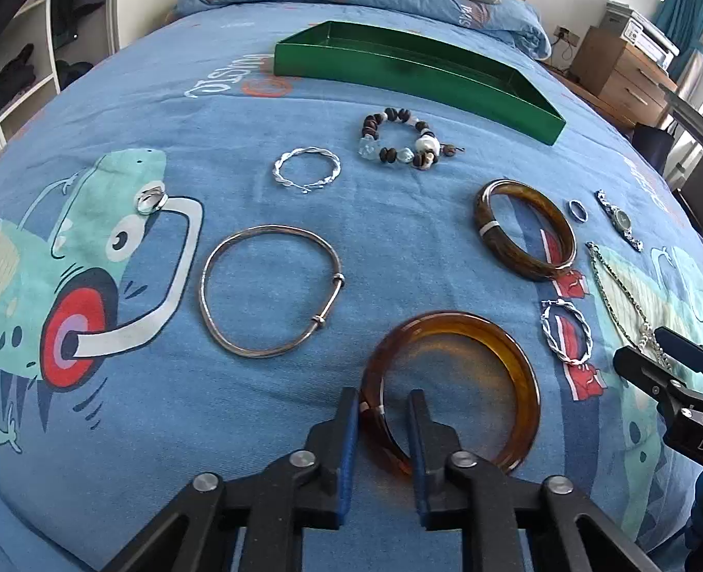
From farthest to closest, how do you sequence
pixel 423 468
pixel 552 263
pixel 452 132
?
pixel 452 132, pixel 552 263, pixel 423 468

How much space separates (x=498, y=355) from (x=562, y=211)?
144 millimetres

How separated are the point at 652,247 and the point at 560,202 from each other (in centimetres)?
13.1

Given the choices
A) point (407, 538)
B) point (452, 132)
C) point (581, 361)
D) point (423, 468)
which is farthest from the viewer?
point (452, 132)

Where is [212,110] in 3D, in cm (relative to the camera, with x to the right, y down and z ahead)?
(-11.8, -14.7, 21.7)

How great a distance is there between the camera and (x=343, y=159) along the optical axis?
18.9cm

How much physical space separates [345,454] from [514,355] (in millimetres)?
88

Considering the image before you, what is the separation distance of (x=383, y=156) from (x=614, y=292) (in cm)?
18.1

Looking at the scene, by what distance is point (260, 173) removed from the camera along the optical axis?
177 mm

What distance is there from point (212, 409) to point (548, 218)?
22.4 centimetres

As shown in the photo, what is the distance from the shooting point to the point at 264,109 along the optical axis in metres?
0.219

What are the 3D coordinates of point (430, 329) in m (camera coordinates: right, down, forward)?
(0.033, 0.018, 0.129)

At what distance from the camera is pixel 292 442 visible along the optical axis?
106mm

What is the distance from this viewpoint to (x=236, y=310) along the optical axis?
13.4cm

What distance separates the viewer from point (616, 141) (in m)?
0.398

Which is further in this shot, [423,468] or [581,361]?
[581,361]

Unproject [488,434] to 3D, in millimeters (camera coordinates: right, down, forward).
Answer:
(55, 60, 111)

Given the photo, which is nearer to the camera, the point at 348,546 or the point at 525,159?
the point at 348,546

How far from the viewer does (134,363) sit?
4.52 inches

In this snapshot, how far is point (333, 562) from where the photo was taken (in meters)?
0.083

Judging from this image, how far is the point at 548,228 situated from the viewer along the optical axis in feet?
0.588

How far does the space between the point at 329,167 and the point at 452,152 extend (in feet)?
0.287
